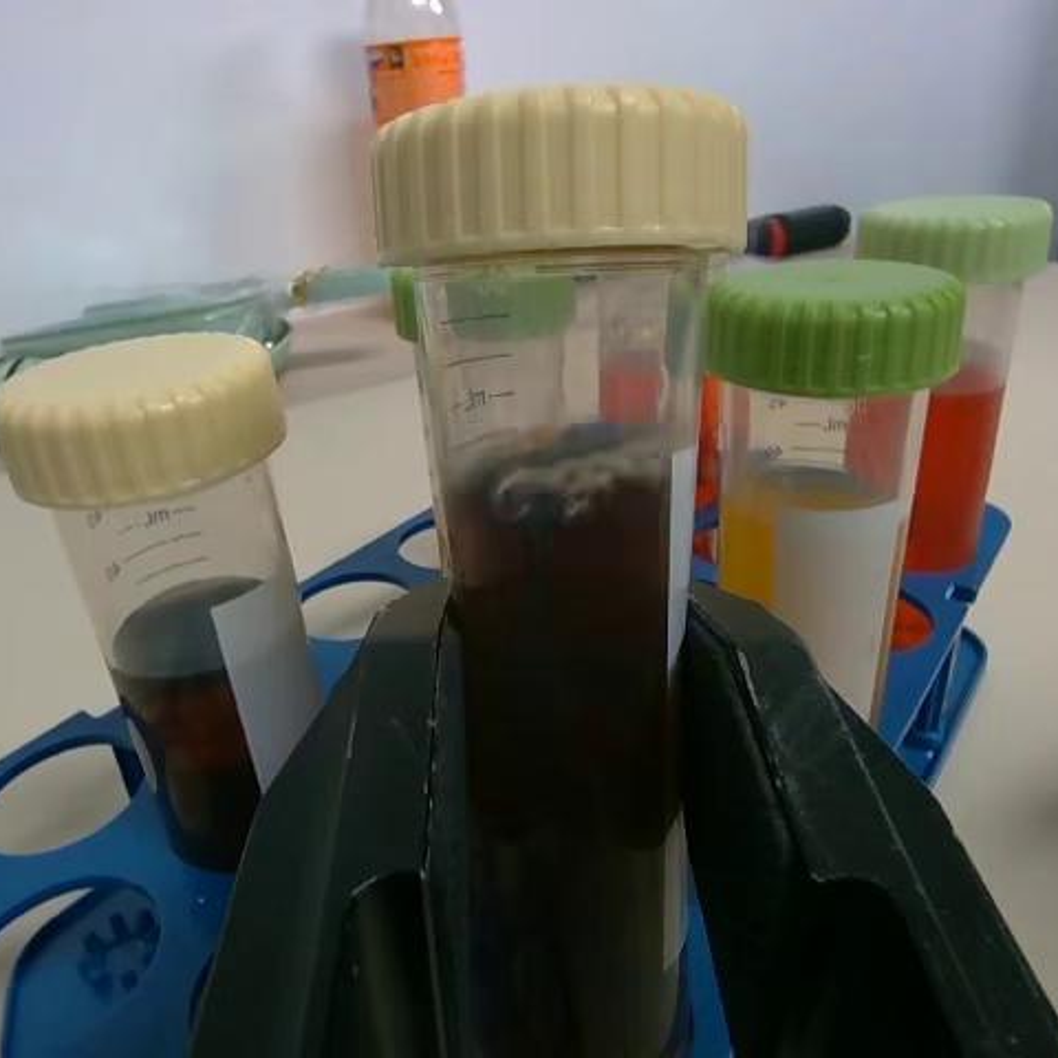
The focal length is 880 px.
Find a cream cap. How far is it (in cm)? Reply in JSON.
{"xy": [137, 419], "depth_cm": 10.3}
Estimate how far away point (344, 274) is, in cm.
49.8
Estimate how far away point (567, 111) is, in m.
0.062
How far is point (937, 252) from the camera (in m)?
0.161
